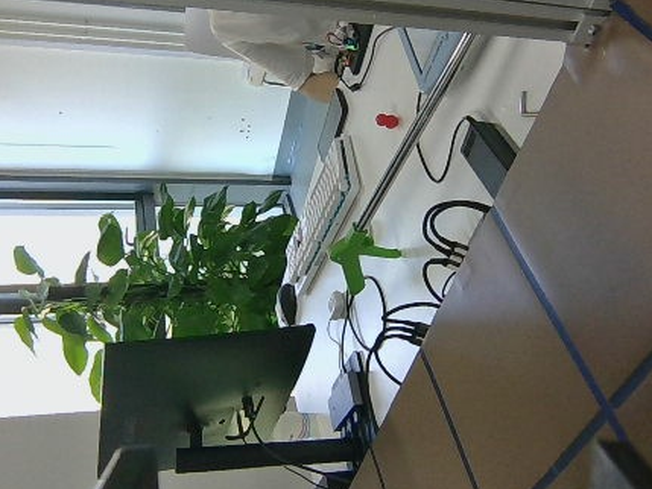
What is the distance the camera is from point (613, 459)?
13.7 centimetres

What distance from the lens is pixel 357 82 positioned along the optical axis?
1.281 meters

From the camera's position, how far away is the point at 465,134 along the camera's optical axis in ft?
2.827

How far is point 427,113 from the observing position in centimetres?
89.1

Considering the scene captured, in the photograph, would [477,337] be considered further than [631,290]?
Yes

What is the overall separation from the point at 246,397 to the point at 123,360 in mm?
246

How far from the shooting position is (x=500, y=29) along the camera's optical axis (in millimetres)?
535

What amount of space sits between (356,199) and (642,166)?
0.785m

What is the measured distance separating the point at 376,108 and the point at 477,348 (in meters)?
0.564

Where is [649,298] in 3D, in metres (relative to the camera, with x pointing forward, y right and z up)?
(0.527, 0.239, -0.040)

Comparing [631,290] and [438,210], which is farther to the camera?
[438,210]

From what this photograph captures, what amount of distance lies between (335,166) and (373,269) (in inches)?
8.75

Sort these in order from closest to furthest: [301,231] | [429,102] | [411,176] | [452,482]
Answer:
[452,482] → [429,102] → [411,176] → [301,231]

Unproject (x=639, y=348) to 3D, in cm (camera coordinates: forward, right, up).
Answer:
(53.9, 23.5, -7.8)

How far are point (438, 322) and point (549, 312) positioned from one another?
8.52 inches

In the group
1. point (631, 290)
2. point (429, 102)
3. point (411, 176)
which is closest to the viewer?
point (631, 290)

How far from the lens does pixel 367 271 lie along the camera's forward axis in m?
1.265

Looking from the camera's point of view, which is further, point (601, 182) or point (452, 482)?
point (452, 482)

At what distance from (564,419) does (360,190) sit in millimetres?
707

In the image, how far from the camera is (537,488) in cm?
66.7

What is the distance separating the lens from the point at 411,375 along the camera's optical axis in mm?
918

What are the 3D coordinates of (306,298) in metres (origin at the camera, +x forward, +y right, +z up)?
(1.606, -0.045, -0.121)

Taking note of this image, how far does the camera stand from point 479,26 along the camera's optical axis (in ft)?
1.737
